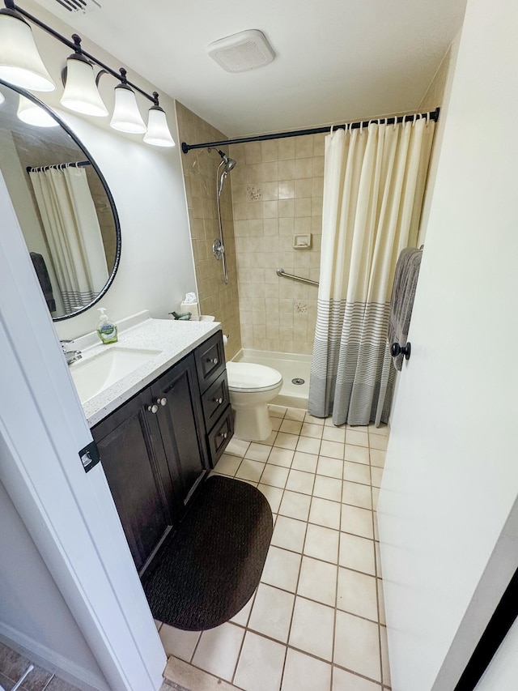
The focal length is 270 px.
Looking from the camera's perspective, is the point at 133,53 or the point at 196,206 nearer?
the point at 133,53

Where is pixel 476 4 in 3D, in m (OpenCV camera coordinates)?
(0.46, -0.72, 0.58)

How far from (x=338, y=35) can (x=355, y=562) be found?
234 centimetres

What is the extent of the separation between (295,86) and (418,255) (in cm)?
130

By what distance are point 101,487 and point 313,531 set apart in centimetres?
112

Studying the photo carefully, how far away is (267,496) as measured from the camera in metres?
1.52

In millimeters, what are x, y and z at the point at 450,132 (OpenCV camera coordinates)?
(491, -546, 698)

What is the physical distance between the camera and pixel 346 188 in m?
1.63

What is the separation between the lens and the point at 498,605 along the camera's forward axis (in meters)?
0.44

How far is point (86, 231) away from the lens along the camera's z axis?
129 centimetres

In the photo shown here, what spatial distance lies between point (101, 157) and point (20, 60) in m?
0.46

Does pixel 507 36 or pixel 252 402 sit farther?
pixel 252 402

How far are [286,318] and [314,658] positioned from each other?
7.68 ft

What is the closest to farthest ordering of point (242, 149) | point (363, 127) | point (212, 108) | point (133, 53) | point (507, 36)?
point (507, 36)
point (133, 53)
point (363, 127)
point (212, 108)
point (242, 149)

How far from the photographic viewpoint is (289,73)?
4.83ft

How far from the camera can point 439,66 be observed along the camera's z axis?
143cm

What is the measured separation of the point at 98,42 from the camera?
3.99 ft

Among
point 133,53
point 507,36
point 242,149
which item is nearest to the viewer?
point 507,36

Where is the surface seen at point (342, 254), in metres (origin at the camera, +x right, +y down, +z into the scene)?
(0.53, -0.58, 1.73)

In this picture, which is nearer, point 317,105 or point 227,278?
point 317,105

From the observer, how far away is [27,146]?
105 centimetres

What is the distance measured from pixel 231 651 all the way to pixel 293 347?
2.28 meters

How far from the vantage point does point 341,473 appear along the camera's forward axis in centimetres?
163
